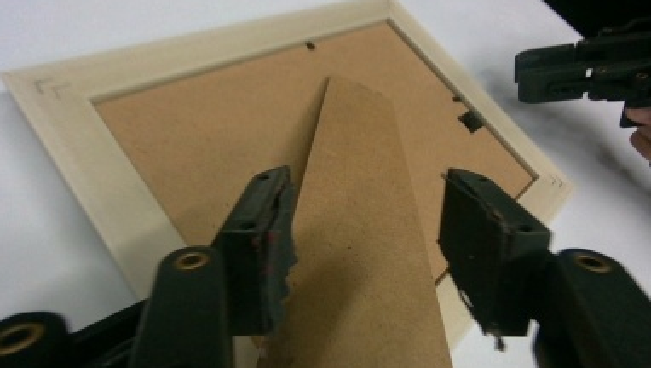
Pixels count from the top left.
For the point at 167,24 and the point at 457,208, whose distance to the camera is larger?
A. the point at 457,208
B. the point at 167,24
B. the point at 167,24
Which one is closer to the lens, the stand at 360,271 or the point at 157,50, in this image?
A. the point at 157,50
B. the stand at 360,271
B. the stand at 360,271
The point at 123,189 — depth?
A. 20.9 cm
B. 7.6 cm
C. 10.7 cm
D. 14.9 cm
D. 14.9 cm
which one closer to camera, the point at 48,367 or the point at 254,23?
A. the point at 254,23
B. the point at 48,367
B. the point at 48,367
